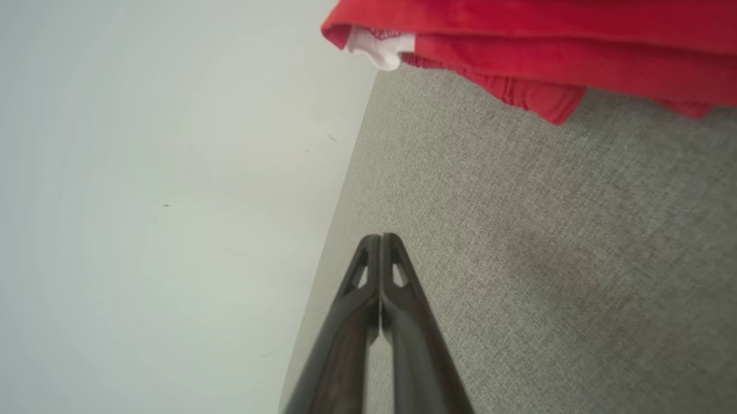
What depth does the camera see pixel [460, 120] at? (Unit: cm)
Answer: about 18.5 centimeters
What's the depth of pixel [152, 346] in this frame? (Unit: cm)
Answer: about 59.7 centimeters
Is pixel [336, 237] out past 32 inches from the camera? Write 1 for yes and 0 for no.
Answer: 0
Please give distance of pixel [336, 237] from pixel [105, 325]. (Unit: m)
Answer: about 0.500 meters
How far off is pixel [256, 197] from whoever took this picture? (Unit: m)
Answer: about 0.585 meters
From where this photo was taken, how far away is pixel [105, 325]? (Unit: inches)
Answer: about 23.5 inches
